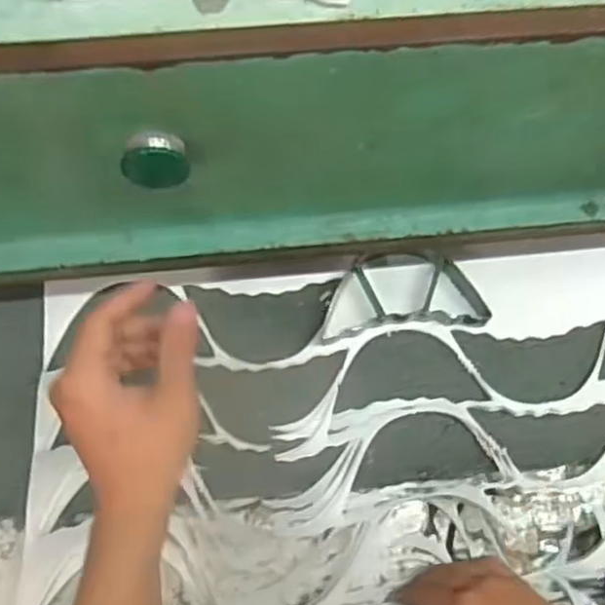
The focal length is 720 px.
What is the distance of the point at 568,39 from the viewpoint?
37.4 centimetres

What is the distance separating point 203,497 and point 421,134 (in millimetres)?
337

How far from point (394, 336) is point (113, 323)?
0.878 ft

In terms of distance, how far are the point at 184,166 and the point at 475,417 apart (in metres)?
0.322

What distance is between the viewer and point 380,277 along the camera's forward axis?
0.642 m

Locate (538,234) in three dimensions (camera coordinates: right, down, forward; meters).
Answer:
(0.195, -0.054, 0.579)

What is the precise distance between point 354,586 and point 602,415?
0.839ft

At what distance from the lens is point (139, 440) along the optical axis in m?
0.419

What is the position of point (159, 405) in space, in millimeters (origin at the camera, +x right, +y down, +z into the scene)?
(-83, 62, 428)

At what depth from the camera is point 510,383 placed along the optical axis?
60.3 cm

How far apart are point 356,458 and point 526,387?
6.25 inches

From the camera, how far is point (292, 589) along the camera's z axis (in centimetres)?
58.3

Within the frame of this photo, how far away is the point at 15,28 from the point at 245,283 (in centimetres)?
30.7

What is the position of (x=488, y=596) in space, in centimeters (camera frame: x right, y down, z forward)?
(13.3, 20.9, 48.9)

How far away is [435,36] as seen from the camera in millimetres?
372

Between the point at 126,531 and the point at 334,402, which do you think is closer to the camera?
the point at 126,531

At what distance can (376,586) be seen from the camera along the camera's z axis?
56.8 centimetres

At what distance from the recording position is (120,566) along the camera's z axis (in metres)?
0.406

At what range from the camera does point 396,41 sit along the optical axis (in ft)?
1.215

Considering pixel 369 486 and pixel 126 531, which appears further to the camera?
pixel 369 486
